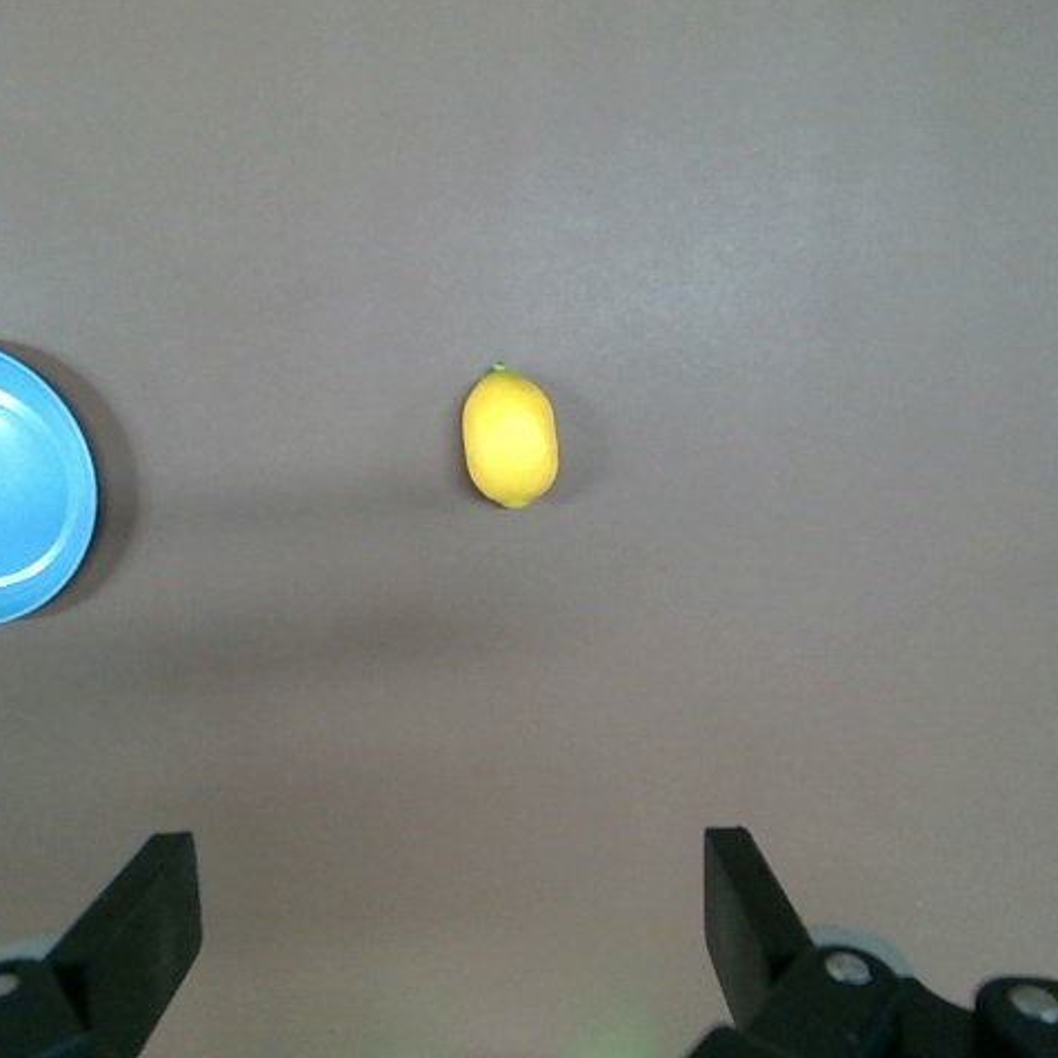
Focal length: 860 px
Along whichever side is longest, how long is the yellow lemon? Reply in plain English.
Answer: That's around 8.7 cm.
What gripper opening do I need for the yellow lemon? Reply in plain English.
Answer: My estimate is 5.9 cm.
